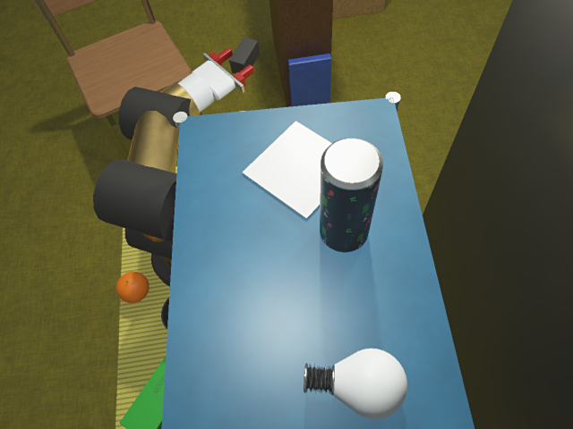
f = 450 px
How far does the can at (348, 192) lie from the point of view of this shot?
376 mm
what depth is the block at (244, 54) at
959 mm
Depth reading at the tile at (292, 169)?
537 mm
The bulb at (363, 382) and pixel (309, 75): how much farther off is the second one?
1725 mm
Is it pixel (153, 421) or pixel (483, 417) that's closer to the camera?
pixel (153, 421)
